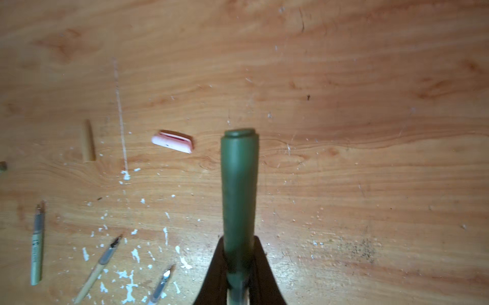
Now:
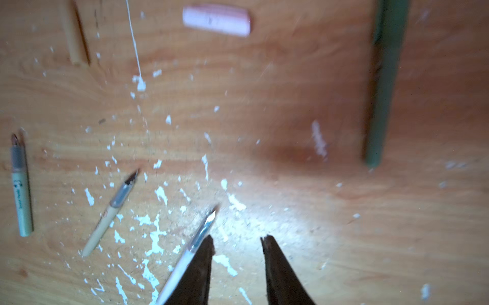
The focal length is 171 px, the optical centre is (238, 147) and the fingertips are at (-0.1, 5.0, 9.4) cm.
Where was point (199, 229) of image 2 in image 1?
[159, 283]
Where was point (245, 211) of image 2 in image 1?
[191, 270]
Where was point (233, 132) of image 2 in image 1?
[183, 212]
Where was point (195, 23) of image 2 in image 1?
[159, 144]
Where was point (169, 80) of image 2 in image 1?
[144, 174]
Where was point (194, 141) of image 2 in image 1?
[158, 217]
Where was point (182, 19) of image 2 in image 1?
[151, 141]
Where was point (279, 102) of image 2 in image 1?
[211, 194]
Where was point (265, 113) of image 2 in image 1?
[203, 201]
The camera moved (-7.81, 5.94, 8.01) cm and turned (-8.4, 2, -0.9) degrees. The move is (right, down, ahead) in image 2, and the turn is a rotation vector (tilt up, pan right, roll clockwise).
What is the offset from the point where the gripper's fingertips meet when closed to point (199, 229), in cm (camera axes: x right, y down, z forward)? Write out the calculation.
In image 1: (159, 283)
Lens distortion: small
Without the rotation = (159, 283) rotated by (8.4, -2, 0.9) degrees = (158, 247)
Disparity in x = 158 − 199 = -41 px
Pixels from centre = 158 − 238 = -80 px
Depth = (focal length × move right − pixels from centre × move ahead) / disparity = (171 × (-7.81) − (-80) × 8.01) / (-41) = (-1335.51 − (-640.8)) / (-41) = -694.71 / (-41) = 16.9 cm
Right of the camera ≈ -3.9 cm
Down from the camera ≈ 7.6 cm
Offset = (right, down, depth) − fingertips = (-3.9, 7.6, 16.9) − (-0.1, 5.0, 9.4) = (-3.8, 2.6, 7.5) cm
Would closing now pinch that exact spot? no
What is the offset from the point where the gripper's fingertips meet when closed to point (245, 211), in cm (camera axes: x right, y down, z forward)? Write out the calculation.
In image 1: (191, 270)
Lens distortion: small
Without the rotation = (191, 270) rotated by (8.4, -2, 0.9) degrees = (187, 236)
Disparity in x = 187 − 245 = -58 px
Pixels from centre = 187 − 238 = -51 px
Depth = (focal length × move right − pixels from centre × move ahead) / disparity = (171 × (-7.81) − (-51) × 8.01) / (-58) = (-1335.51 − (-408.51)) / (-58) = -927 / (-58) = 16.0 cm
Right of the camera ≈ 0.6 cm
Down from the camera ≈ 5.6 cm
Offset = (right, down, depth) − fingertips = (0.6, 5.6, 16.0) − (-0.1, 5.0, 9.4) = (0.7, 0.6, 6.6) cm
Would closing now pinch that exact spot? no
